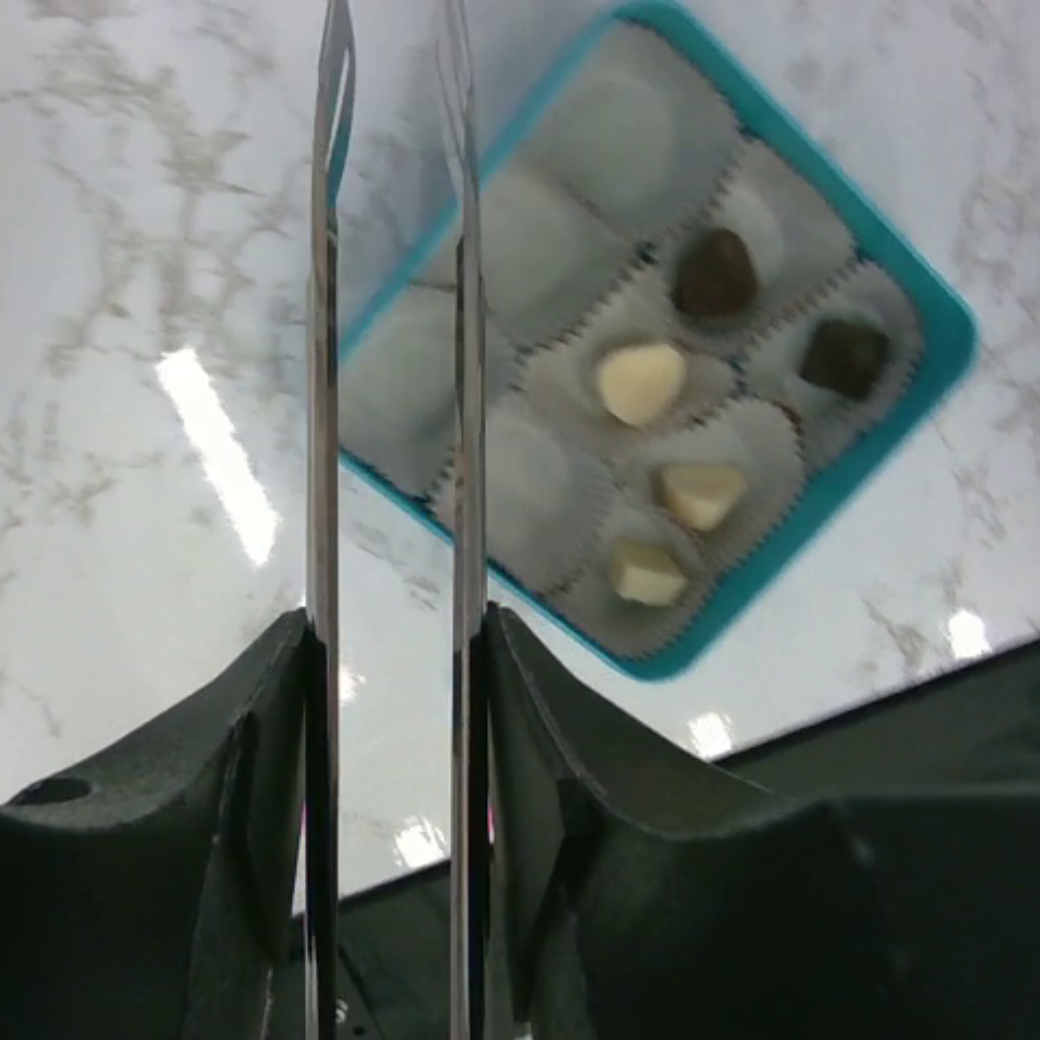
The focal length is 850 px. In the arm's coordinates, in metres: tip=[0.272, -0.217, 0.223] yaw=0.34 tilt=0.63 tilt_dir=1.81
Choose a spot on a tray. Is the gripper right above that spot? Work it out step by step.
Tray: pixel (635, 248)
Going straight down, the gripper lands at: (365, 448)
Offset right in the picture ≈ 0.103 m
Offset up in the picture ≈ 0.074 m
Picture right, in the arm's axes = (cos(yaw), sin(yaw)) = (cos(0.34), sin(0.34)) = (0.943, 0.333)
Picture up, in the arm's axes = (-sin(yaw), cos(yaw)) = (-0.333, 0.943)
Move = offset right × picture right + offset up × picture up = 0.103 × (0.943, 0.333) + 0.074 × (-0.333, 0.943) = (0.072, 0.104) m
Goal = tip + move = (0.272, -0.217) + (0.072, 0.104) = (0.344, -0.113) m
Length of the move = √(0.072² + 0.104²) = 0.126 m
Lined up (within 0.02 m)? 0.126 ≥ 0.02, so no
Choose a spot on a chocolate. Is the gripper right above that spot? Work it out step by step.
Chocolate: pixel (718, 280)
Going straight down, the gripper lands at: (365, 448)
Offset right in the picture ≈ 0.138 m
Offset up in the picture ≈ 0.063 m
Picture right, in the arm's axes = (cos(yaw), sin(yaw)) = (cos(0.34), sin(0.34)) = (0.943, 0.333)
Picture up, in the arm's axes = (-sin(yaw), cos(yaw)) = (-0.333, 0.943)
Move = offset right × picture right + offset up × picture up = 0.138 × (0.943, 0.333) + 0.063 × (-0.333, 0.943) = (0.109, 0.105) m
Goal = tip + move = (0.272, -0.217) + (0.109, 0.105) = (0.381, -0.112) m
Length of the move = √(0.109² + 0.105²) = 0.151 m
Lined up (within 0.02 m)? 0.151 ≥ 0.02, so no
